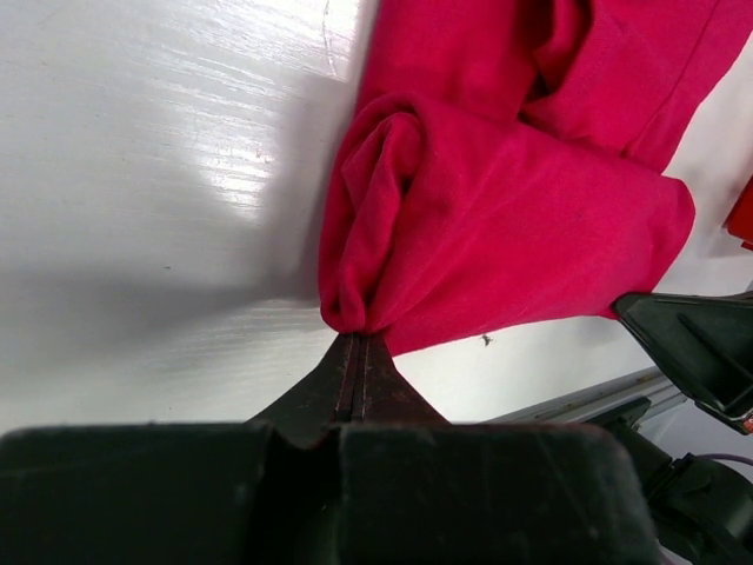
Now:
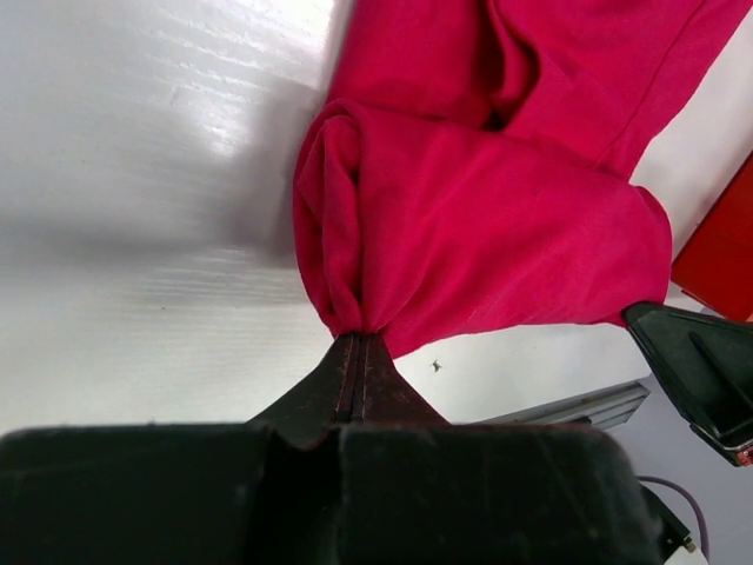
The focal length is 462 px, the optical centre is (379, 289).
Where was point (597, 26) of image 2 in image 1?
out of view
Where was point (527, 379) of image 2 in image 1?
[582, 357]
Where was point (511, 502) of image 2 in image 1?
on the gripper
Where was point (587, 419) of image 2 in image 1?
[644, 401]
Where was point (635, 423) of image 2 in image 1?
hidden
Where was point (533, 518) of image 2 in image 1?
on the gripper
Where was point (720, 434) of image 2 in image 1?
moved
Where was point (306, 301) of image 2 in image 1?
hidden
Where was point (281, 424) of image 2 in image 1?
on the gripper
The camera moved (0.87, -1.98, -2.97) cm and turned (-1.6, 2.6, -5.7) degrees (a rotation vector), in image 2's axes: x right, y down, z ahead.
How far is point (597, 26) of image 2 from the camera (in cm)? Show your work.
In image 1: out of view, so can't triangulate
Estimated depth ≈ 17.9 cm
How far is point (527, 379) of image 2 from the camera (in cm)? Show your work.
In image 1: (582, 357)
Lens distortion: small
Without the rotation = (582, 357) rotated by (1.6, -2.6, 5.7) degrees = (550, 361)
Parallax in x = 550 − 527 = 23 px
Pixels from centre = 550 − 379 = 171 px
Depth = (focal length × move right − pixels from centre × move ahead) / parallax = (462 × 0.87 − 171 × (-2.97)) / 23 = (401.94 − (-507.87)) / 23 = 909.81 / 23 = 39.6 cm
